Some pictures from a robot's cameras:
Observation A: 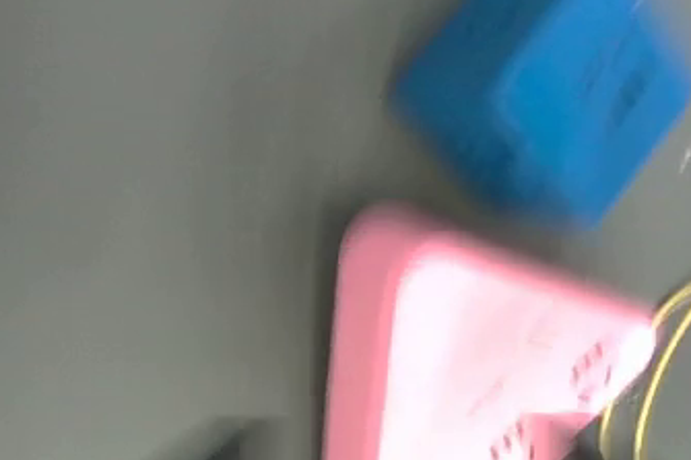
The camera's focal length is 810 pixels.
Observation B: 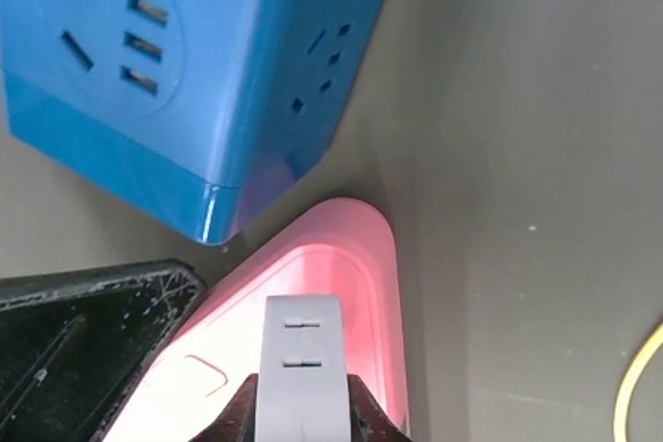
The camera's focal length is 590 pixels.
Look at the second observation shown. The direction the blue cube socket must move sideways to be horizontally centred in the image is right.
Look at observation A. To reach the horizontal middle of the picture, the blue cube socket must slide left.
